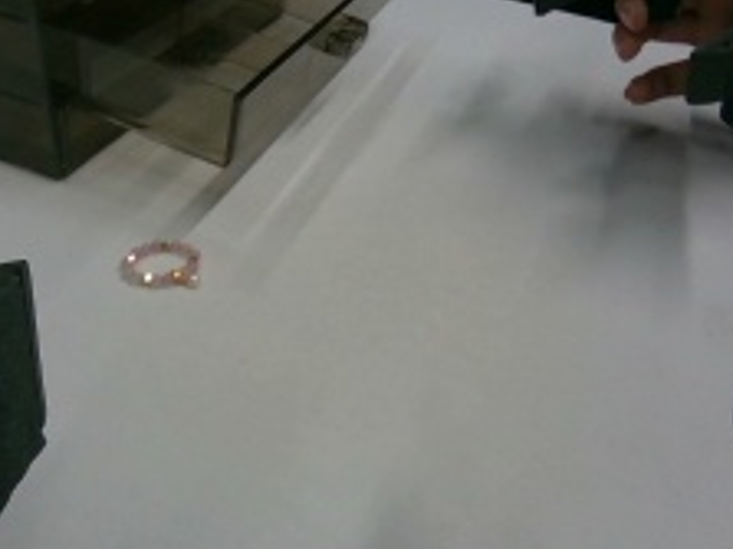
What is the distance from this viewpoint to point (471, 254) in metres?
0.302

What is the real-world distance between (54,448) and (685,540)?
0.186 meters

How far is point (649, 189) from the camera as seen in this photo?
366 millimetres

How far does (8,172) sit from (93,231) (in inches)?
2.22

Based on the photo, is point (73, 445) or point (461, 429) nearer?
point (73, 445)

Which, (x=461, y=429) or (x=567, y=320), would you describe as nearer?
(x=461, y=429)

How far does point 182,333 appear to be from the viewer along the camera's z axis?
24.2cm

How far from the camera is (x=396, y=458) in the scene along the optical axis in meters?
0.219

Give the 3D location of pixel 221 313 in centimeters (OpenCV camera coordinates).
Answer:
(-5.2, 1.4, 25.1)

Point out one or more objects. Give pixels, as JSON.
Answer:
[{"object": "ring", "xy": [162, 264]}]

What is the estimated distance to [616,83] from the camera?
18.19 inches

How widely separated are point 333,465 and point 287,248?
0.333 ft

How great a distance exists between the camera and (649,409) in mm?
253

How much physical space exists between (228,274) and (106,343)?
0.054 m

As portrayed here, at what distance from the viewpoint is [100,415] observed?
21.1cm

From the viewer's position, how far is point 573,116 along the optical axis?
1.362ft

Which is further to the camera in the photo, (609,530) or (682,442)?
(682,442)

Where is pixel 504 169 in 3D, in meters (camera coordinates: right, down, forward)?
(0.068, -0.052, 0.359)
